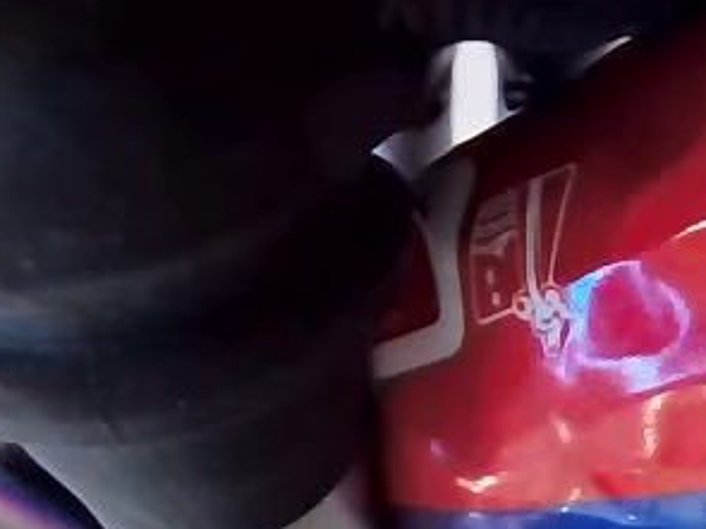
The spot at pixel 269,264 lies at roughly 7.7 cm from the camera.
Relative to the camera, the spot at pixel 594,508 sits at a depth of 7.7 cm.
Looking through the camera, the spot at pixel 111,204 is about 6.7 cm away.
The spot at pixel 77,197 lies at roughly 6.6 cm from the camera.
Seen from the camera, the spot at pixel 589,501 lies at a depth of 7.7 cm.
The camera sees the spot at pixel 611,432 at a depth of 7.4 cm.
